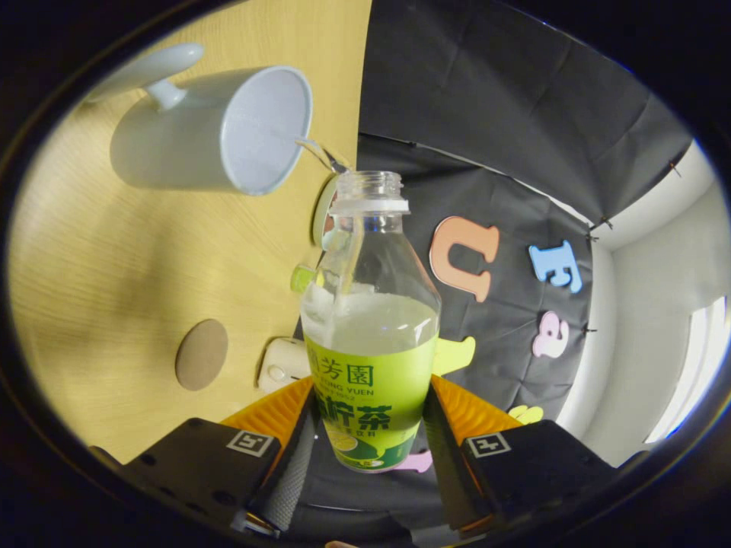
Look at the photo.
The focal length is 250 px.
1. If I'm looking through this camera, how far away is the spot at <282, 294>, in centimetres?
56.1 centimetres or so.
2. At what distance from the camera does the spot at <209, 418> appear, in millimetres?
Depth: 285 millimetres.
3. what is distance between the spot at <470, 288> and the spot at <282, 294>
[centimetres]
It's about 59.6 centimetres.
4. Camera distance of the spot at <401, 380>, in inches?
3.7 inches from the camera.
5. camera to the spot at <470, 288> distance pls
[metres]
About 0.783 metres from the camera.
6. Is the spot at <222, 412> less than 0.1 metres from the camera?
no
